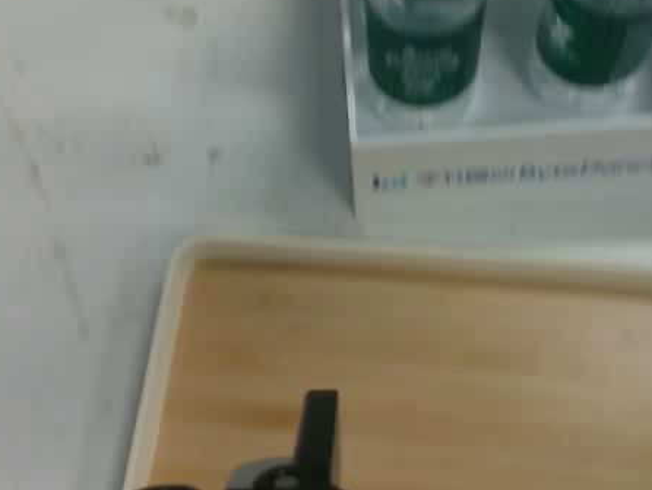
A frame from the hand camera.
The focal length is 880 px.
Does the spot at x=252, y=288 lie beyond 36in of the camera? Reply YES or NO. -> NO
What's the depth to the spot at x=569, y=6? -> 16.8in
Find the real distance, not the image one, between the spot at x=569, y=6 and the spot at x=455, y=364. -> 7.4in
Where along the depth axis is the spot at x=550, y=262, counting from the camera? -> 18.3in
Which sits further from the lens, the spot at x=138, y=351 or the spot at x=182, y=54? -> The spot at x=182, y=54
